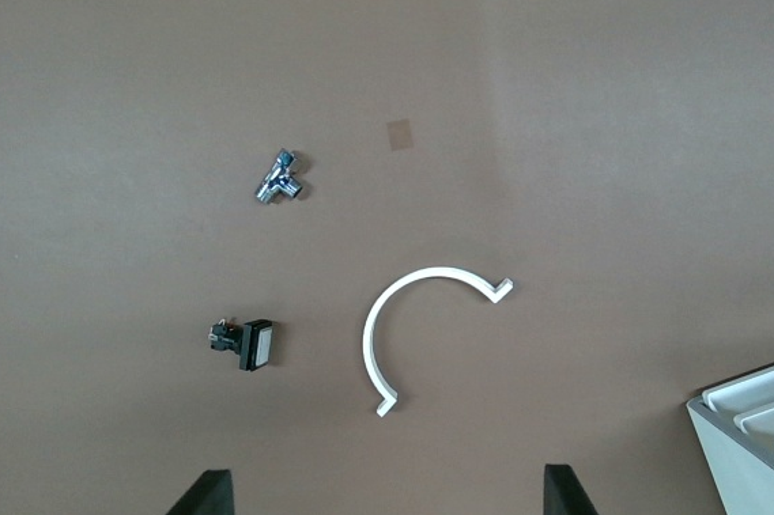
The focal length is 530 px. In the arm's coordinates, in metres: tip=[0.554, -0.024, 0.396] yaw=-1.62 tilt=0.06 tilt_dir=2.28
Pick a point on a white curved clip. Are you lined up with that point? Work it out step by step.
White curved clip: pixel (437, 272)
Going straight down, the gripper lands at: (431, 289)
Gap right in the picture: about 0.007 m
Gap up in the picture: about 0.018 m
Picture right, in the arm's axes = (cos(yaw), sin(yaw)) = (cos(-1.62), sin(-1.62)) = (-0.049, -0.999)
Picture up, in the arm's axes = (-sin(yaw), cos(yaw)) = (0.999, -0.049)
Move = gap right * picture right + gap up * picture up = 0.007 * (-0.049, -0.999) + 0.018 * (0.999, -0.049) = (0.018, -0.008) m
Goal = tip + move = (0.554, -0.024) + (0.018, -0.008) = (0.572, -0.032) m
Distance to move = sqrt(0.018^2 + (-0.008)^2) = 0.01970 m
Lined up (within 0.02 m)? 0.01970 < 0.02, so yes
